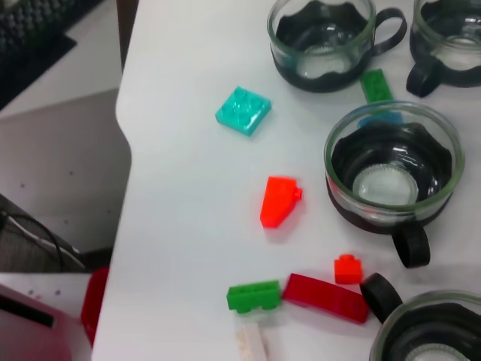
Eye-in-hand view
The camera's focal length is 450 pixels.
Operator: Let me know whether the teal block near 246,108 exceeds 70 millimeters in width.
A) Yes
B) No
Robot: B)
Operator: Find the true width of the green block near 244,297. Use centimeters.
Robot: 1.5 centimeters.
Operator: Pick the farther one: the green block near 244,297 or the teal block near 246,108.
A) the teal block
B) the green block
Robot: A)
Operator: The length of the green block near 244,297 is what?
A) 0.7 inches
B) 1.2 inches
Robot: B)
